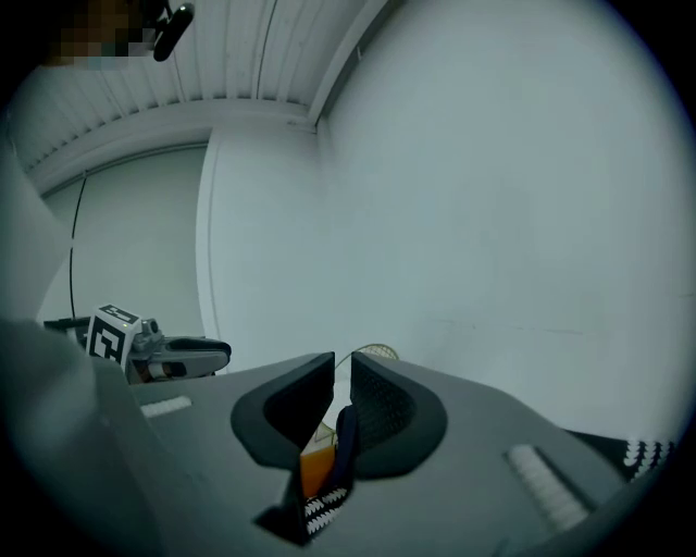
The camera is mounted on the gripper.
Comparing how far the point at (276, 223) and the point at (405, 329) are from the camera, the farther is the point at (276, 223).
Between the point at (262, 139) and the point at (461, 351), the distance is 2.1 m.
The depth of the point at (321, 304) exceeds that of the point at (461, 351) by 0.8 m.
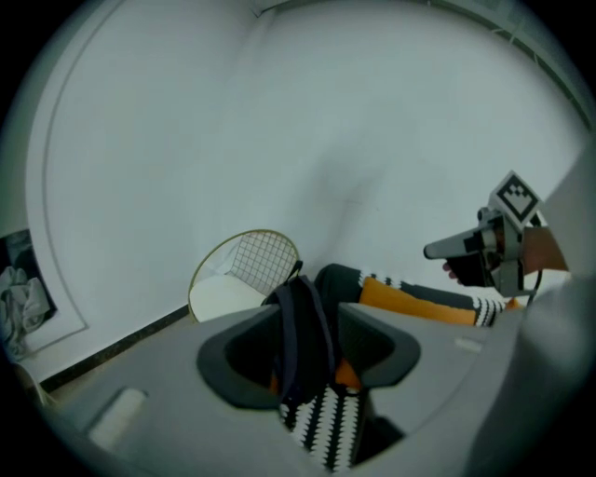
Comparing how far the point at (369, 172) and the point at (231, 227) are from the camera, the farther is the point at (231, 227).
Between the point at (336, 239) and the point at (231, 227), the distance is 0.6 m.
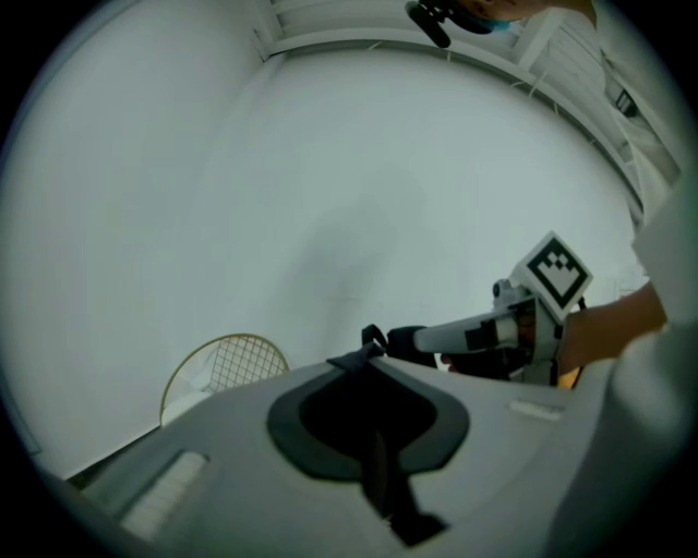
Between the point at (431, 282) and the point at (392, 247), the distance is 0.2 m.
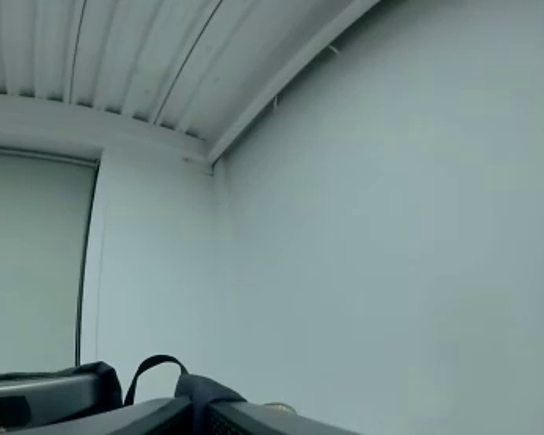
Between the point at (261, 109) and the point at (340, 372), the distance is 1.9 m.
